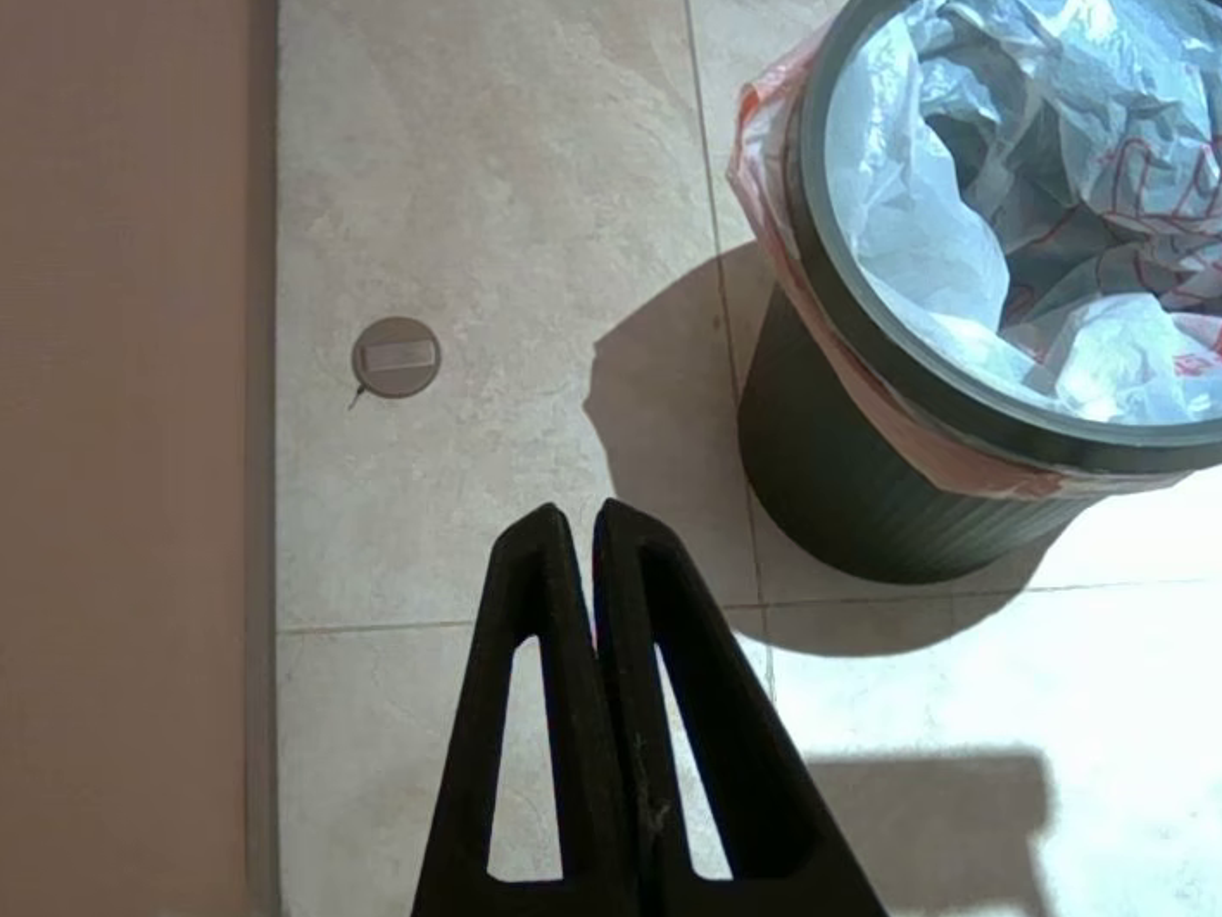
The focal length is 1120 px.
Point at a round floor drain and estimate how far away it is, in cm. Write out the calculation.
Location: (392, 354)
Opposite edges: (352, 358), (439, 358)
Size in pixels = 439 − 352 = 87 px
Actual size ≈ 5.8 cm
Distance from the camera = focal length × actual size / size in pixels = 1120 × 5.8 / 87 = 74.7 cm
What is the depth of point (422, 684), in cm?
68.0
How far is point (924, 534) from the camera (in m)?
0.594
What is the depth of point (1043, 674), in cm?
66.5
